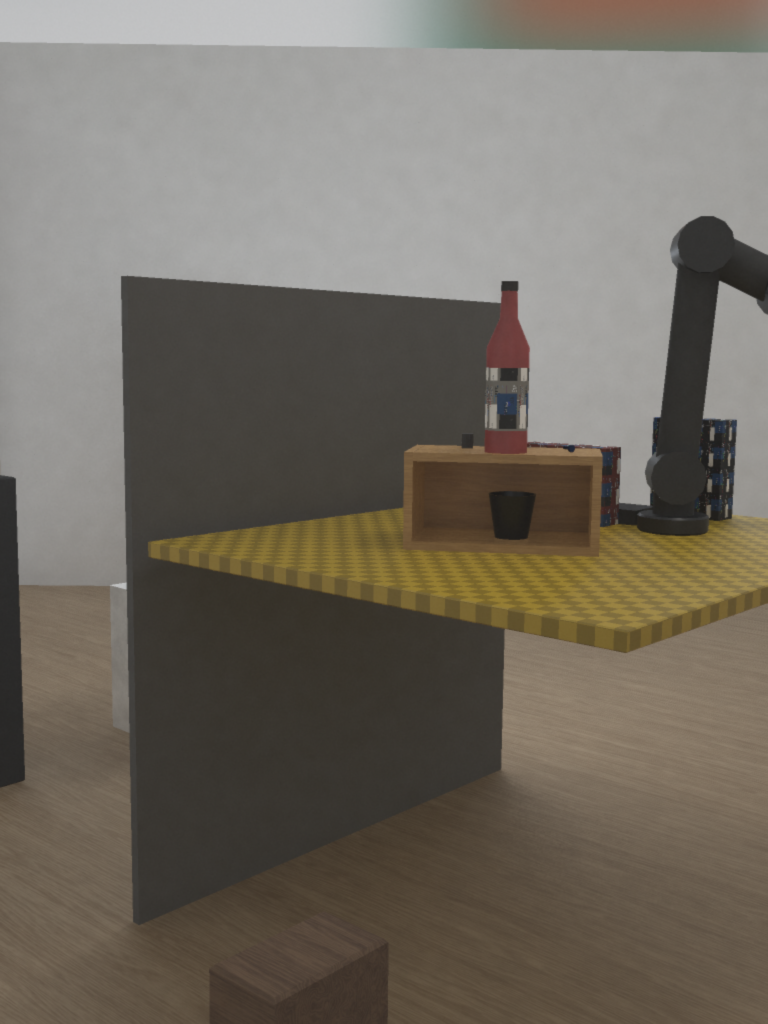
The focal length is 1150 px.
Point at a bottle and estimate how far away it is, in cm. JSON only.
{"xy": [507, 380], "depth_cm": 201.0}
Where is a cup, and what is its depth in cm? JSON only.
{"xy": [511, 513], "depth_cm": 207.4}
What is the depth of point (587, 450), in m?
2.125
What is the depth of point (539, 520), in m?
2.197
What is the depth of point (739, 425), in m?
5.469
